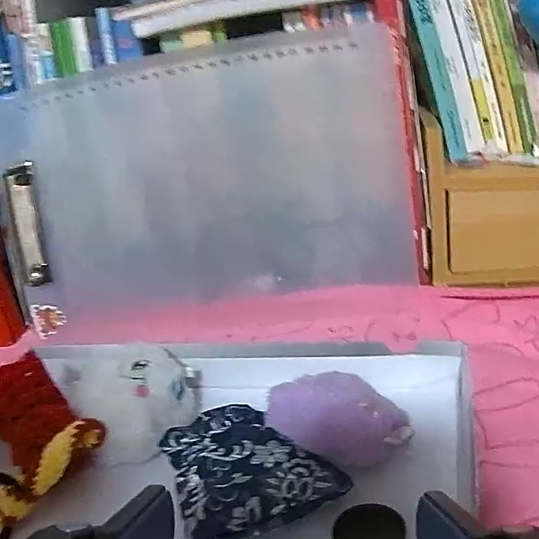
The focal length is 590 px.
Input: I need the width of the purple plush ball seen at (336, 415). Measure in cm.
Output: 6.3 centimeters
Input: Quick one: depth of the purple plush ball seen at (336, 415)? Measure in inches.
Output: 10.9 inches
